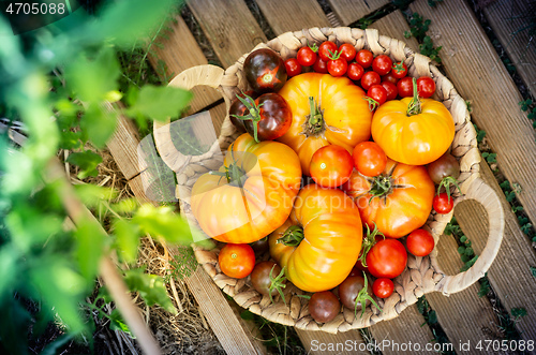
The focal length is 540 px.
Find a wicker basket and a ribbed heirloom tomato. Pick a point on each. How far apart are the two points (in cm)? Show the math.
Wicker basket: pixel (418, 268), depth: about 52.6 cm
Ribbed heirloom tomato: pixel (248, 191), depth: about 49.6 cm
Offset across the image: about 18.2 cm
Depth offset = 52.6 - 49.6 = 3.0 cm
Straight-line distance = sqrt(offset across the image^2 + depth offset^2) = sqrt(18.2^2 + 3.0^2) = 18.4 cm
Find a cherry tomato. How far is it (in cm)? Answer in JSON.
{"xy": [331, 166], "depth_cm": 49.2}
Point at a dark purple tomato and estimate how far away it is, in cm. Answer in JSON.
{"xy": [269, 117], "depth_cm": 50.0}
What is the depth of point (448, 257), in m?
0.59
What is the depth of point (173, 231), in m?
0.27
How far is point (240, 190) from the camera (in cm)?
49.7
